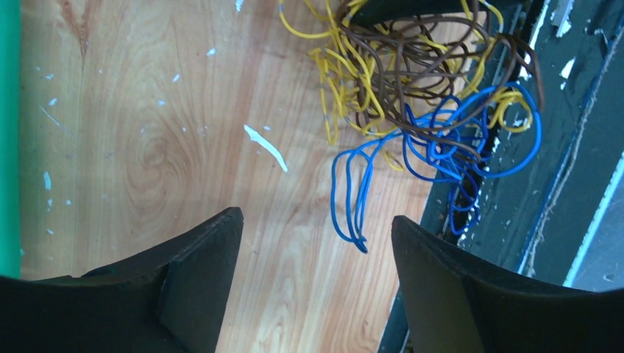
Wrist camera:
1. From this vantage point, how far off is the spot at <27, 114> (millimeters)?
around 142 millimeters
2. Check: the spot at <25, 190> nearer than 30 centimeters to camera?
yes
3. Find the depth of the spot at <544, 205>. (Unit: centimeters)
around 23.8 centimeters
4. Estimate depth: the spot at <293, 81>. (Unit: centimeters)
around 16.8 centimeters
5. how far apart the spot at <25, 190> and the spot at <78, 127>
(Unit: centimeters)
around 4.0 centimeters
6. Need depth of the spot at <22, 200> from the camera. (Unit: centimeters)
around 15.1 centimeters
